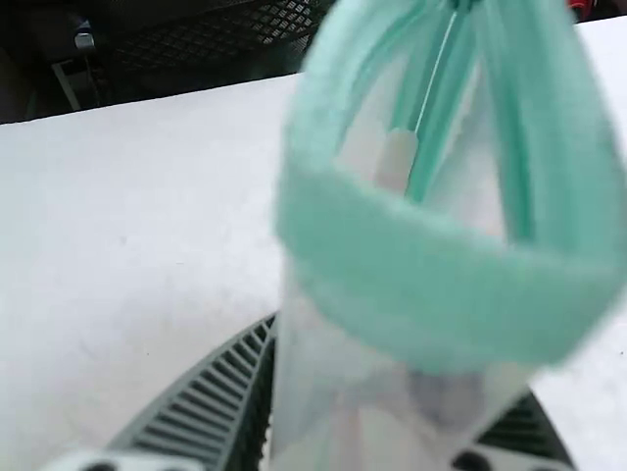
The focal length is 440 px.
Which is closest to the camera between the spot at 238,39 and the spot at 261,210?
=> The spot at 261,210.
Which is closest to the camera between the spot at 18,449 and the spot at 156,137?
=> The spot at 18,449.
Which is closest to the camera between the spot at 102,115 and the spot at 199,268?
=> The spot at 199,268.
